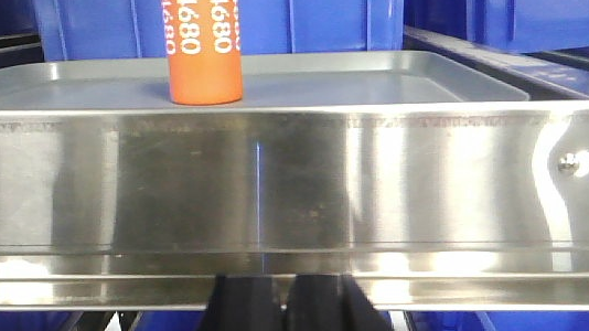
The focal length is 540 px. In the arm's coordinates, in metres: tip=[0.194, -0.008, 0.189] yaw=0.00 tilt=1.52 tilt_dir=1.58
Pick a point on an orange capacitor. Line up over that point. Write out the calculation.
Orange capacitor: pixel (202, 33)
Spot straight below the gripper: (278, 297)
Offset right in the image: about -0.042 m
Offset up in the image: about 0.231 m
Image right, in the arm's axes = (cos(yaw), sin(yaw)) = (cos(0.00), sin(0.00)) = (1.000, 0.000)
Image up, in the arm's axes = (-sin(yaw), cos(yaw)) = (0.000, 1.000)
Move = offset right * image right + offset up * image up = -0.042 * (1.000, 0.000) + 0.231 * (0.000, 1.000) = (-0.042, 0.231) m
Goal = tip + move = (0.194, -0.008) + (-0.042, 0.231) = (0.152, 0.223) m
Length of the move = sqrt((-0.042)^2 + 0.231^2) = 0.235 m
Lined up before the move (within 0.02 m)? 0.235 >= 0.02, so no
